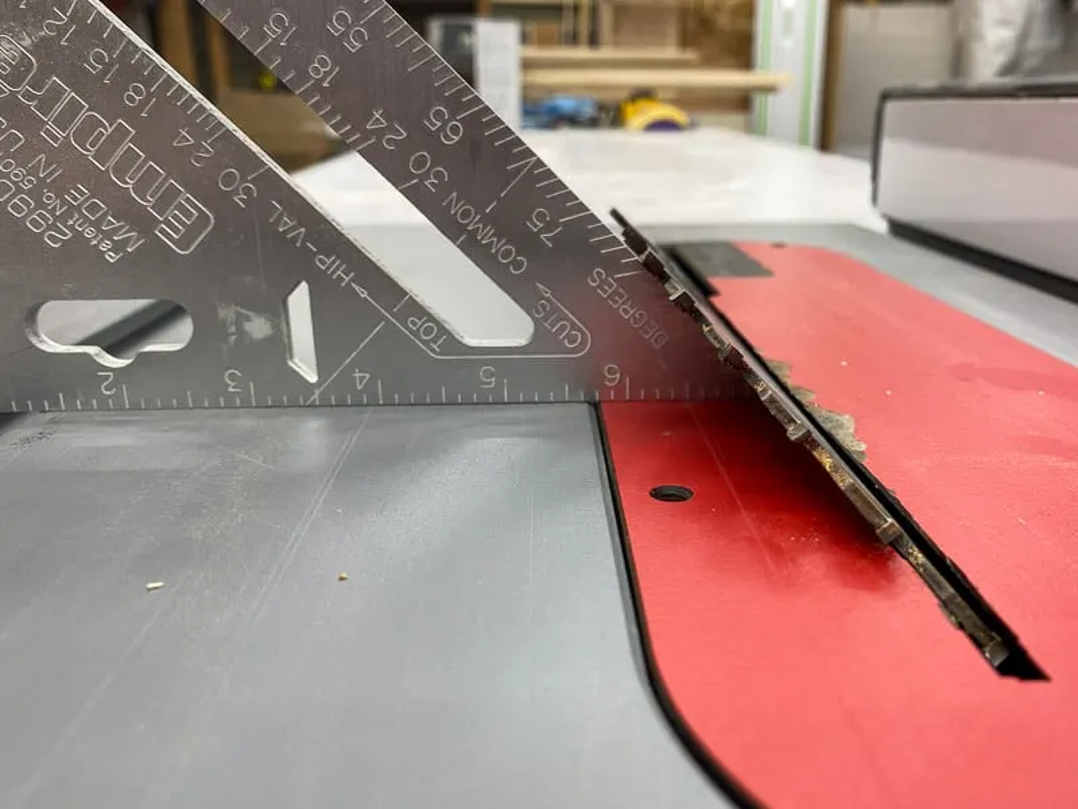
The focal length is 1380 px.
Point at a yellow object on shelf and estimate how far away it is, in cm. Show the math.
Pixel: (652, 115)
Endpoints: (619, 109), (691, 122)
Size in the image = sqrt((691 - 619)**2 + (122 - 109)**2) = 73 px
True size ~ 17.6 cm
Distance from the camera = focal length * true size / size in the image = 1380 * 17.6 / 73 = 332.7 cm
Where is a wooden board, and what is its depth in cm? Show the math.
Pixel: (654, 81)
Endpoints: (524, 78), (788, 78)
Size in the image = 788 - 524 = 264 px
True size ~ 62.7 cm
Distance from the camera = focal length * true size / size in the image = 1380 * 62.7 / 264 = 327.8 cm
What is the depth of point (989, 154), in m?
1.77
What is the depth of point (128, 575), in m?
1.38
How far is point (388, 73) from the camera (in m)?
1.48
